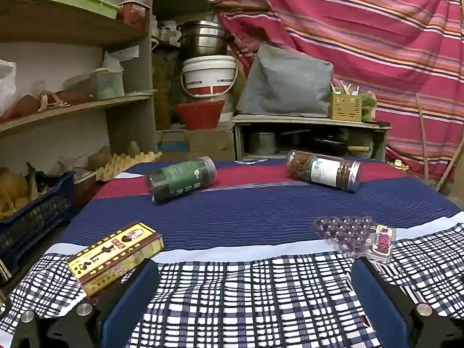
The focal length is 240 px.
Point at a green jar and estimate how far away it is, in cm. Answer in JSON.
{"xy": [181, 179], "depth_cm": 40.3}
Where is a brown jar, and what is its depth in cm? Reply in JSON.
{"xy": [324, 170], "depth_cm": 42.1}
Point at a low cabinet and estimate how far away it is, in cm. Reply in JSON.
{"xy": [307, 135], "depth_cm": 118.8}
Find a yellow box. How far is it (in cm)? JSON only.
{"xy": [115, 257], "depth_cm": 22.5}
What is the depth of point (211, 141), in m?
0.96
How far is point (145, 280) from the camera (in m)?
0.09
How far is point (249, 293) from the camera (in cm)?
21.4
